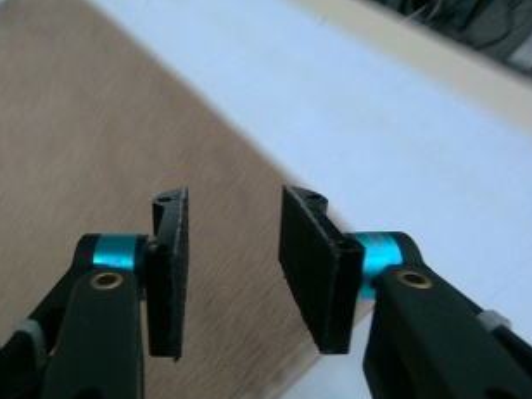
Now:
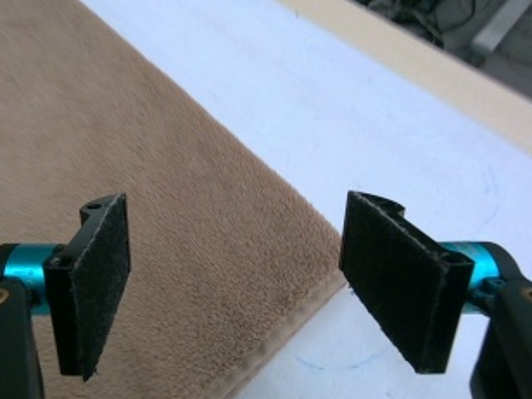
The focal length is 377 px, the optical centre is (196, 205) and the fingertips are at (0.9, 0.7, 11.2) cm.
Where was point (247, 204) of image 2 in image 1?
[266, 214]
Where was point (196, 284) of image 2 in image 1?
[204, 305]
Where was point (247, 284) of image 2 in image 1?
[260, 306]
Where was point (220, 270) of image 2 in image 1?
[230, 290]
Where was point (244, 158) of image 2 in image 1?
[263, 164]
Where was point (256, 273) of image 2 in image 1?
[270, 294]
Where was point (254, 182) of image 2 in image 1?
[274, 189]
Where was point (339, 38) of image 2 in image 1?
[368, 44]
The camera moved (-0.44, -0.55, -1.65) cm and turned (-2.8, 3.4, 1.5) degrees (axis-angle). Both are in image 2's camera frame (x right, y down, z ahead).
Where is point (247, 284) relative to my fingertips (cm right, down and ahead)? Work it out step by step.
Match in image 1: (260, 306)
Lens distortion: small
Corrected for the turn = (260, 306) rotated by (2.8, -3.4, -1.5) degrees = (239, 284)
Shift in x = 239 - 247 = -8 px, too small to triangulate
Depth by eye ~ 18.8 cm
Right of the camera = (x - centre x) * depth / focal length = (247 - 196) * 18.8 / 377 = 2.5 cm
Down from the camera = (y - centre y) * depth / focal length = (284 - 205) * 18.8 / 377 = 3.9 cm
From the fingertips = (right, down, depth) - fingertips = (2.5, 3.9, 18.8) - (0.9, 0.7, 11.2) = (1.6, 3.2, 7.6) cm
Would the fingertips close on that exact spot? no
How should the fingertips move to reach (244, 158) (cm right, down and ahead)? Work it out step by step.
Match in image 1: (263, 164)
Lens distortion: small
Corrected for the turn = (263, 164) rotated by (2.8, -3.4, -1.5) degrees = (239, 144)
Shift in y = 144 - 158 = -14 px
Pixels from centre = 144 - 205 = -61 px
Depth = (focal length * move down - pixels from centre * move ahead) / shift = (377 * (-0.55) - (-61) * (-1.65)) / (-14) = (-207.35 - 100.65) / (-14) = -308 / (-14) = 22.0 cm
Right of the camera = (x - centre x) * depth / focal length = (244 - 196) * 22.0 / 377 = 2.8 cm
Down from the camera = (y - centre y) * depth / focal length = (158 - 205) * 22.0 / 377 = -2.7 cm
From the fingertips = (right, down, depth) - fingertips = (2.8, -2.7, 22.0) - (0.9, 0.7, 11.2) = (1.9, -3.4, 10.8) cm
Would the fingertips close on that exact spot? no
